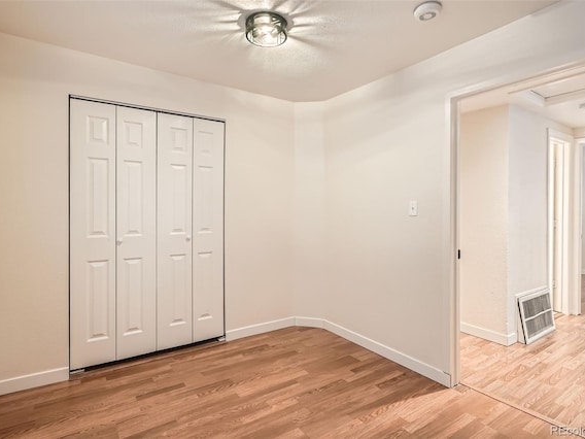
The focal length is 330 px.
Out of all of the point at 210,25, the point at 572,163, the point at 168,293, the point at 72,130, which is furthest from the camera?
the point at 572,163

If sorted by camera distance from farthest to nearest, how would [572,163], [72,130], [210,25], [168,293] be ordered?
[572,163]
[168,293]
[72,130]
[210,25]

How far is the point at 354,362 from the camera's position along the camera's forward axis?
2.90 meters

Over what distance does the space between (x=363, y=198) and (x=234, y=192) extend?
4.18 feet

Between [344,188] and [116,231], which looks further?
[344,188]

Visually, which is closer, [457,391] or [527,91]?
[457,391]

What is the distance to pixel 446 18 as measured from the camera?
2078 mm

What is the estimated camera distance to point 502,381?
258 cm

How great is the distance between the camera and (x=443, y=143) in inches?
100

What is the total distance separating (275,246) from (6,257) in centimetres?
226

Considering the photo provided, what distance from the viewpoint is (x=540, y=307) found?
3602mm

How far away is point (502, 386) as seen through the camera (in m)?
2.51

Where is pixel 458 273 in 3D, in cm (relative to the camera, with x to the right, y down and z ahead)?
(125, 41, 255)

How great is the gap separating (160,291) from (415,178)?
2397 mm

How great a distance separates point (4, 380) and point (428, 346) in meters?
3.11

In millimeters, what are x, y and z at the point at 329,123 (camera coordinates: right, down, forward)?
(396, -1050, 3655)

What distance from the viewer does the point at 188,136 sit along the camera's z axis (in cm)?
307

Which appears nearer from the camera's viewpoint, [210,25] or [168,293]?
[210,25]

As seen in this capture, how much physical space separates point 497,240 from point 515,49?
76.4 inches

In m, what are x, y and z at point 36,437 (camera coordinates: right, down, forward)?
(-1.48, 1.26, 1.91)

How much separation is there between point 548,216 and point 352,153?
7.98 ft

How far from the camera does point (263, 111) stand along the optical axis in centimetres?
353

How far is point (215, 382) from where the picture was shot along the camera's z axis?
99.5 inches
